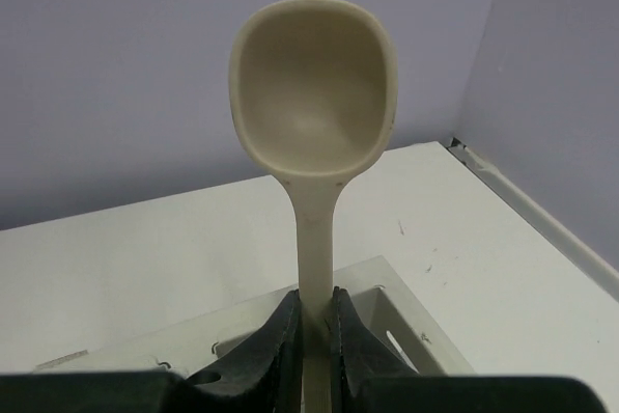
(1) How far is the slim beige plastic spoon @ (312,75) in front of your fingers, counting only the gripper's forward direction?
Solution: roughly 2.8 cm
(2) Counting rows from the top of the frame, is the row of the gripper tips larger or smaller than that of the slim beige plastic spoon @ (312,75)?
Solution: larger
